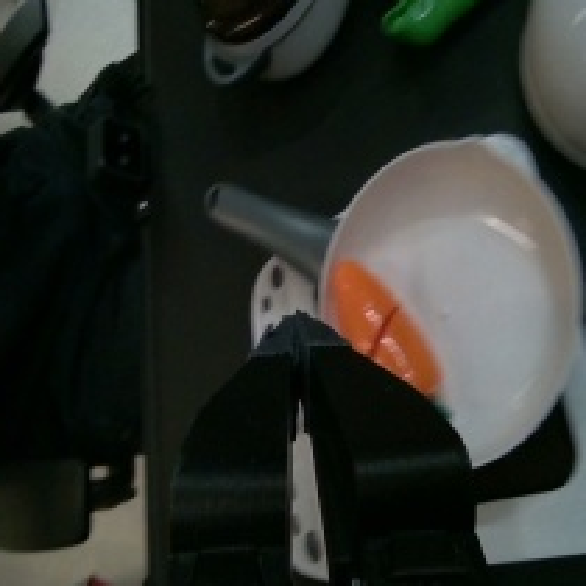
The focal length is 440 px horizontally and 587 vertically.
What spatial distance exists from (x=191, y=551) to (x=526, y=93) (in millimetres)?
255

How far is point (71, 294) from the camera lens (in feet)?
1.931

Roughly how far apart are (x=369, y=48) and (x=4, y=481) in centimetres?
58.9

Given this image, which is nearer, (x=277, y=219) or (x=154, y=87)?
(x=277, y=219)

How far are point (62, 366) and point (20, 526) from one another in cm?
15.3

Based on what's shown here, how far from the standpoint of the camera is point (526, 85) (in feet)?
0.795

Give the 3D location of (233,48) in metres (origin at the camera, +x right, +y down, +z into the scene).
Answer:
(-0.044, -0.135, 0.319)

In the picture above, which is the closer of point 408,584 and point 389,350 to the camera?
point 408,584

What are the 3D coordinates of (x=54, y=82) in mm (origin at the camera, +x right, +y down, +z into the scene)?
(-1267, -839, 2245)

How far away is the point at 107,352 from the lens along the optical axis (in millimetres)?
572

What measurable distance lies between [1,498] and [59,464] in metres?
0.119

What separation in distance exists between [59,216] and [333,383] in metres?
0.595

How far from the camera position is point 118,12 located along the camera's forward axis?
2.131 m

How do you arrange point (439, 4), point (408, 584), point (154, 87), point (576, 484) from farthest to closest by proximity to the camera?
1. point (154, 87)
2. point (439, 4)
3. point (576, 484)
4. point (408, 584)

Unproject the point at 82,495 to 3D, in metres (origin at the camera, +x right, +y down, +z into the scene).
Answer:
(-0.241, 0.174, 0.489)

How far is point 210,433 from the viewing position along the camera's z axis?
8.1 cm

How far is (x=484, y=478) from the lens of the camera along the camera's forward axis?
218mm

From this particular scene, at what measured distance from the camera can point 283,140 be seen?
0.346 metres

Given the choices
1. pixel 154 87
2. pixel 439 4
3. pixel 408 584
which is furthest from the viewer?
pixel 154 87

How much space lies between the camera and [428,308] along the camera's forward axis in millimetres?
234

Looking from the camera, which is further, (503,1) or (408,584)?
(503,1)

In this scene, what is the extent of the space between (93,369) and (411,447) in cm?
58.0

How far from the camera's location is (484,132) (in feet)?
0.862
